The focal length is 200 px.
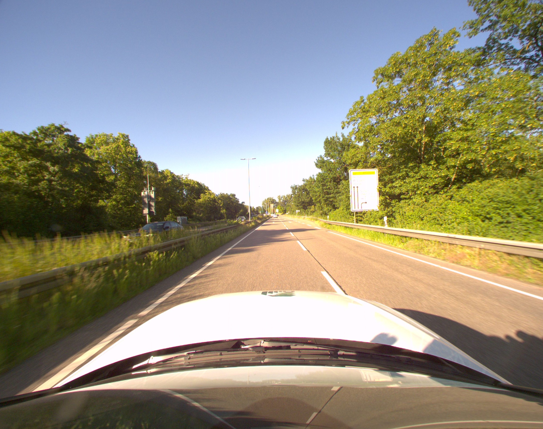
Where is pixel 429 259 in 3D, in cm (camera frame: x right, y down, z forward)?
(484, 143, 637)

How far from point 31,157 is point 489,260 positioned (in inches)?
1142

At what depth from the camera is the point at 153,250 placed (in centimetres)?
591

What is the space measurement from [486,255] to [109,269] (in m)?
9.14

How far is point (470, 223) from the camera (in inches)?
288

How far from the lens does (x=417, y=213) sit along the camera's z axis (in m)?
12.5

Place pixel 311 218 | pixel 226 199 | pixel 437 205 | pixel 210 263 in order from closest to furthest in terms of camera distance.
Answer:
pixel 210 263
pixel 437 205
pixel 311 218
pixel 226 199

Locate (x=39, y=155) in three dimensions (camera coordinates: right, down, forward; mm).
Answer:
(-17567, -4222, 15127)

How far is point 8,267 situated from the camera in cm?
291

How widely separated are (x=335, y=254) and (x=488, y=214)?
5828 millimetres

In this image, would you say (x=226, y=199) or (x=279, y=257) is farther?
(x=226, y=199)

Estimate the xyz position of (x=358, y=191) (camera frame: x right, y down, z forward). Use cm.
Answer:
(644, -166, 1568)

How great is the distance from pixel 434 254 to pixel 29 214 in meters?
22.4

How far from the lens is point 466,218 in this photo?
28.0 feet

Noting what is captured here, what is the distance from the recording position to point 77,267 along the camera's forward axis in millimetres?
3639

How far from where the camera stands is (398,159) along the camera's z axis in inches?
645

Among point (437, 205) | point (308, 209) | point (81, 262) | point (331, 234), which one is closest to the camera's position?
point (81, 262)

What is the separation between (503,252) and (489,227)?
8.59 ft

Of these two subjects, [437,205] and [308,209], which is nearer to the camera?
[437,205]

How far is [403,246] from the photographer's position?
8.23m

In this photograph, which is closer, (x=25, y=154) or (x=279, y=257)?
(x=279, y=257)

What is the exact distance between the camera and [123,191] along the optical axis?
92.7 feet

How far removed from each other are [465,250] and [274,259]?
5.45 metres
